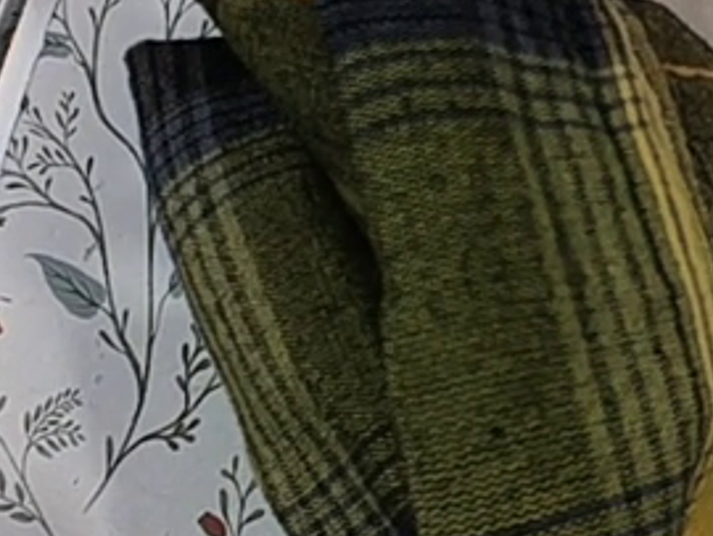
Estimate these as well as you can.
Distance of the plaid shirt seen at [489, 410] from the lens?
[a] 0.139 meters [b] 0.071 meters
[b] 0.071 meters
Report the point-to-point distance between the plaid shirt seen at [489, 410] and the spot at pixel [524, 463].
0.005 meters
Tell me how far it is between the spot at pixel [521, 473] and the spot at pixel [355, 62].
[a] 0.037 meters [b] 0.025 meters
[a] 0.037 meters
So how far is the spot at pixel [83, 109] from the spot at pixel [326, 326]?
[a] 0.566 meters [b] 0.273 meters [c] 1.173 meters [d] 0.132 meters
[b] 0.273 meters
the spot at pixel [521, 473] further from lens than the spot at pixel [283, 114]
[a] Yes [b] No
[b] No
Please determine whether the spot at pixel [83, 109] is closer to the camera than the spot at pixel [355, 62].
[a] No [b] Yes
[a] No
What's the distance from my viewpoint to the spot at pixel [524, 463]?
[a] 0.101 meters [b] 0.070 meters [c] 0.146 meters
[b] 0.070 meters
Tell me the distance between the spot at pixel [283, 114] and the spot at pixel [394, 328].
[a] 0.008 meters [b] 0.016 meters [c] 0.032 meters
[c] 0.032 meters
